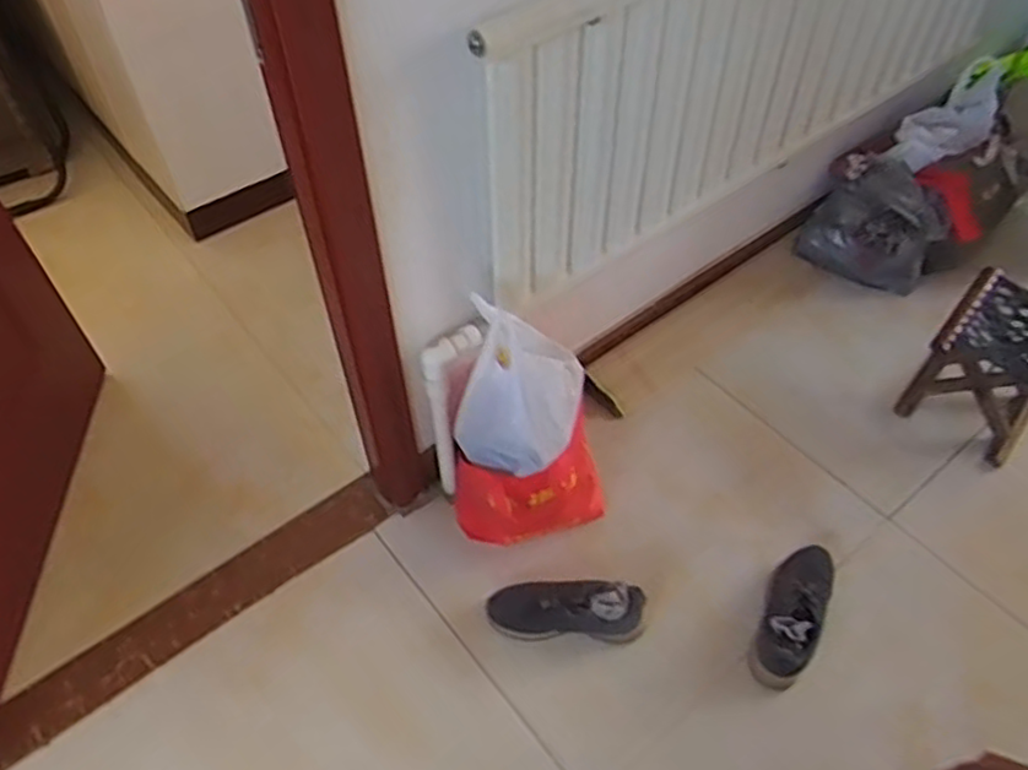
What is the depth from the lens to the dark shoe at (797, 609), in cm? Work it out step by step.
Edges: (812, 544), (772, 689)
Actual span across the line of sight ≈ 27.1 cm
Span in pixels = √((812 - 772)² + (689 - 544)²) = 150 px
Focal length ≈ 790 px
Depth = focal length × actual span / span in pixels = 790 × 27.1 / 150 = 142.7 cm
